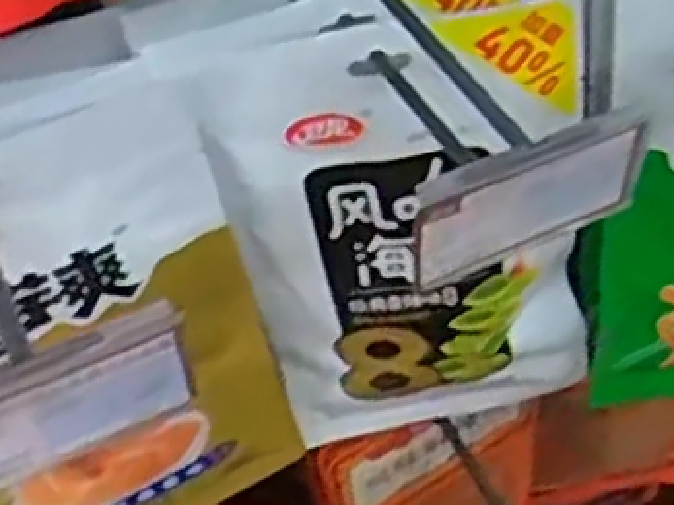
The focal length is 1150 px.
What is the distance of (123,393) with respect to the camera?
0.33m

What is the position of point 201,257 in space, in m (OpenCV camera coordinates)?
(-0.057, 0.002, 0.494)

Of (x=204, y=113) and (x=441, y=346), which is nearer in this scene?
(x=204, y=113)

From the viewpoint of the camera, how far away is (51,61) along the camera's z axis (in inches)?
18.06

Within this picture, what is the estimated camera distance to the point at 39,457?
0.33 m

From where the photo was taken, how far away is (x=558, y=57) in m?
0.45

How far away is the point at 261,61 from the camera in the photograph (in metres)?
0.45

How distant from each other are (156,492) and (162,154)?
0.620ft

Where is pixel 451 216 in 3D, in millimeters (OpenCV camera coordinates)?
(34, -11, 337)

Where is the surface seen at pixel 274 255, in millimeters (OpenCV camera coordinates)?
(-27, 1, 519)

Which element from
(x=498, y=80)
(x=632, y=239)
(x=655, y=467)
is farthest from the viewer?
(x=655, y=467)

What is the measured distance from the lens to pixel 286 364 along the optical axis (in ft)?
1.93

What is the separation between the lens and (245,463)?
586 mm

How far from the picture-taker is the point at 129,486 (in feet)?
1.82

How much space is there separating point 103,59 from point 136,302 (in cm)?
10.1

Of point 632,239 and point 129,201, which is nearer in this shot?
point 129,201

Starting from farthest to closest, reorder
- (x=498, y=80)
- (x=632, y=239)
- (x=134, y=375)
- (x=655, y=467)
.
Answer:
(x=655, y=467) → (x=632, y=239) → (x=498, y=80) → (x=134, y=375)

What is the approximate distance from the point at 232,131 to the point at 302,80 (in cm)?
3.7

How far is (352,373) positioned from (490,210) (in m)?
0.25

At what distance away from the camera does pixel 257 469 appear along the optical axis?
1.964ft

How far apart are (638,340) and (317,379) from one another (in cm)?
16.5

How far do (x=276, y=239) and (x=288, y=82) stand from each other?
85 millimetres

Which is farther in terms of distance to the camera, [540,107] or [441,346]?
[441,346]
